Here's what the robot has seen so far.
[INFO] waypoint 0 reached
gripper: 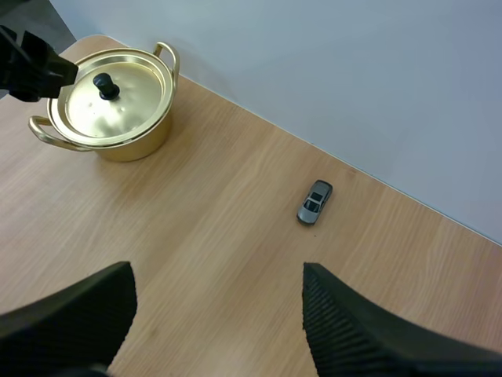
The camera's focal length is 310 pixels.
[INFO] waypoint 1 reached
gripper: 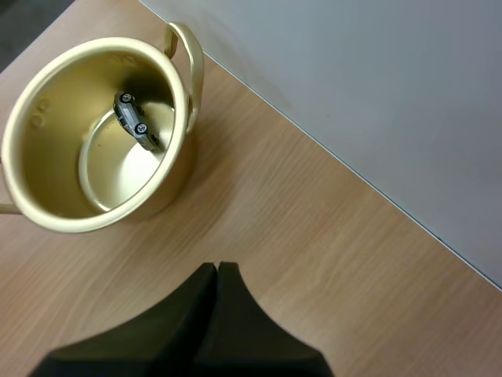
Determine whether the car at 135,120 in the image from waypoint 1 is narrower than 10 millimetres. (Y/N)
N.
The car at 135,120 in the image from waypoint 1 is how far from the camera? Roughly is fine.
Looks like 281 millimetres.
